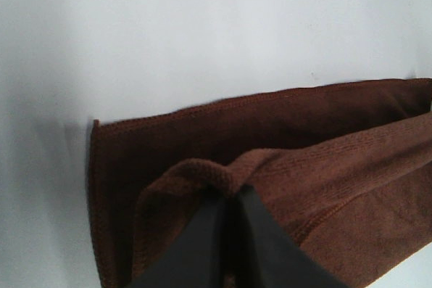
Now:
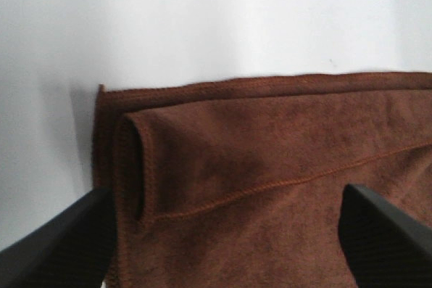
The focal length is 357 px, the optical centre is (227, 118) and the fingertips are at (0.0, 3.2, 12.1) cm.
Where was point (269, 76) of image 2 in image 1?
[253, 94]
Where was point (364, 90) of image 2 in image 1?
[340, 101]
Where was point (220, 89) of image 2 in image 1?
[209, 112]
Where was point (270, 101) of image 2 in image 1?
[255, 118]
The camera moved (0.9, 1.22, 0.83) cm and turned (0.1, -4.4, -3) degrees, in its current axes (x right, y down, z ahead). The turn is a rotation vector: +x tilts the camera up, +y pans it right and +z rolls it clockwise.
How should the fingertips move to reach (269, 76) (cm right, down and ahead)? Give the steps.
In image 1: (253, 94)
Lens distortion: small
With the camera's turn undone = (253, 94) rotated by (-0.1, 4.4, 3) degrees = (282, 97)
Disparity in y = 97 - 76 = 21 px
Pixels from centre = 97 - 118 = -21 px
Depth = (focal length · move down - pixels from centre · move ahead) / disparity = (357 · 1.22 - (-21) · 0.83) / 21 = (435.54 - (-17.43)) / 21 = 452.97 / 21 = 21.6 cm
Right of the camera = (x - centre x) · depth / focal length = (269 - 227) · 21.6 / 357 = 2.5 cm
Down from the camera = (y - centre y) · depth / focal length = (76 - 118) · 21.6 / 357 = -2.5 cm
From the fingertips = (right, down, depth) - fingertips = (2.5, -2.5, 21.6) - (0.0, 3.2, 12.1) = (2.5, -5.7, 9.5) cm
Between the fingers? no
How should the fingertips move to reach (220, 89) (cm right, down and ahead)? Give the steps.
In image 1: (209, 112)
Lens distortion: small
With the camera's turn undone = (209, 112) rotated by (-0.1, 4.4, 3) degrees = (237, 112)
Disparity in y = 112 - 89 = 23 px
Pixels from centre = 112 - 118 = -6 px
Depth = (focal length · move down - pixels from centre · move ahead) / disparity = (357 · 1.22 - (-6) · 0.83) / 23 = (435.54 - (-4.98)) / 23 = 440.52 / 23 = 19.2 cm
Right of the camera = (x - centre x) · depth / focal length = (220 - 227) · 19.2 / 357 = -0.4 cm
Down from the camera = (y - centre y) · depth / focal length = (89 - 118) · 19.2 / 357 = -1.6 cm
From the fingertips = (right, down, depth) - fingertips = (-0.4, -1.6, 19.2) - (0.0, 3.2, 12.1) = (-0.4, -4.8, 7.1) cm
Between the fingers? no
